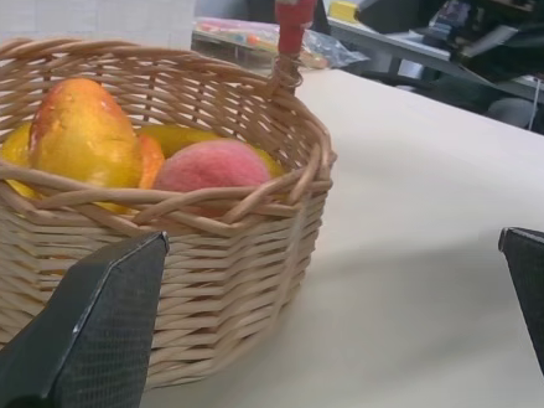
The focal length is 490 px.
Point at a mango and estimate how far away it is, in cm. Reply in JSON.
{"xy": [84, 133], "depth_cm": 22.8}
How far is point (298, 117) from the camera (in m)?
0.294
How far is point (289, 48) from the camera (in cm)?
28.3
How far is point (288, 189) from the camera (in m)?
0.205
